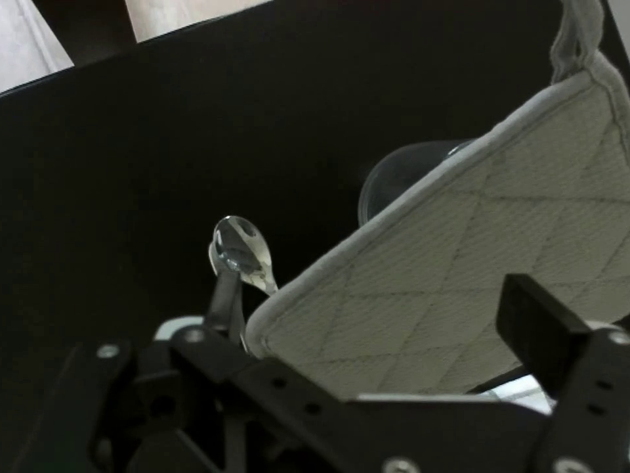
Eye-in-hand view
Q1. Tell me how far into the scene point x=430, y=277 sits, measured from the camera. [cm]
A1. ~24.3 cm

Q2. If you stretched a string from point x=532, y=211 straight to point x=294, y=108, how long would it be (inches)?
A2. ~7.1 in

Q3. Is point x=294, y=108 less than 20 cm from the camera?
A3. No

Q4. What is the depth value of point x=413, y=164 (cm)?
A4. ~33.0 cm

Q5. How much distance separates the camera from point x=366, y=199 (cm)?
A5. ~33.1 cm

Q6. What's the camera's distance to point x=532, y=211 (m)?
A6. ~0.239 m

